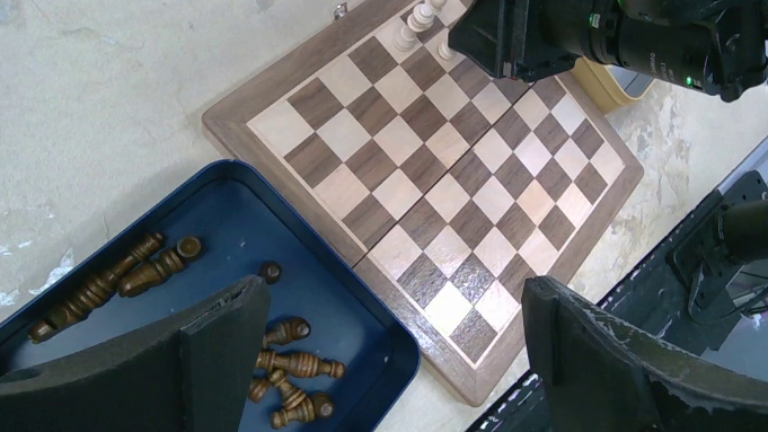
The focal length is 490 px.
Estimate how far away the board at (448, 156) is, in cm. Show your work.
Actual size ≈ 28.3 cm
Edge pixels: (327, 28), (566, 280)
Apparent size = √((566 − 327)² + (280 − 28)²) = 347 px
Distance from the camera = focal length × actual size / apparent size = 490 × 28.3 / 347 = 40.0 cm
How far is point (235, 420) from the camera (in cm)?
12.0
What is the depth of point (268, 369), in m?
0.315
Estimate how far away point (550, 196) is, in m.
0.425
